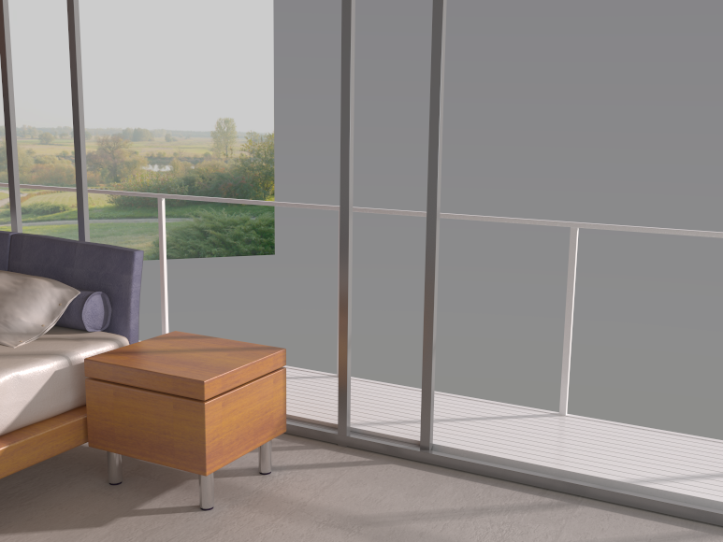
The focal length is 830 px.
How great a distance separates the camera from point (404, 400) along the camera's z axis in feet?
14.7

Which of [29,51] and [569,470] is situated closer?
[569,470]

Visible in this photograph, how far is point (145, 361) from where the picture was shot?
344cm

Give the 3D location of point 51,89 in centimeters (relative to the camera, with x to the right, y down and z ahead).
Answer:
(-818, -481, 2232)

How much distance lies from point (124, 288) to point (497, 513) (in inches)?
78.4

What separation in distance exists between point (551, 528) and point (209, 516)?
1.35m

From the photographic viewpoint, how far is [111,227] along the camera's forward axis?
23.5 m

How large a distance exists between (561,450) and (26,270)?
2.79 metres

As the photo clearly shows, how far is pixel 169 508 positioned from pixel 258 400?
56 centimetres

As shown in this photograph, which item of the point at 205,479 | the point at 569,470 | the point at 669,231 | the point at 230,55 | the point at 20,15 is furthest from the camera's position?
the point at 230,55

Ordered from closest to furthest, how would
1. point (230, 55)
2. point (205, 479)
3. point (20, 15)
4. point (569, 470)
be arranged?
point (205, 479)
point (569, 470)
point (20, 15)
point (230, 55)

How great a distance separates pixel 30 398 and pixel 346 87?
1873mm

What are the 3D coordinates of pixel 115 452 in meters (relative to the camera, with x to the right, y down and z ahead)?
(-1.02, 0.75, 3.46)

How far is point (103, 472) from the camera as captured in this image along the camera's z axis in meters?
3.71

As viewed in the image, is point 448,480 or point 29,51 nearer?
point 448,480

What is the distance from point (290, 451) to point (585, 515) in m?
1.41

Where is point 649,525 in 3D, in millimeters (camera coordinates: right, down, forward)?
(1141, 1010, 3233)

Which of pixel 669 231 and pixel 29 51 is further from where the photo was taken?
pixel 29 51

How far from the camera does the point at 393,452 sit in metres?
3.89

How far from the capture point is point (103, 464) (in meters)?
3.79

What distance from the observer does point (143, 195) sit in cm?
542

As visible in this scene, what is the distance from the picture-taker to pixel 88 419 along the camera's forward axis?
351 centimetres

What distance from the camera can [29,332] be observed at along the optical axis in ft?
12.2
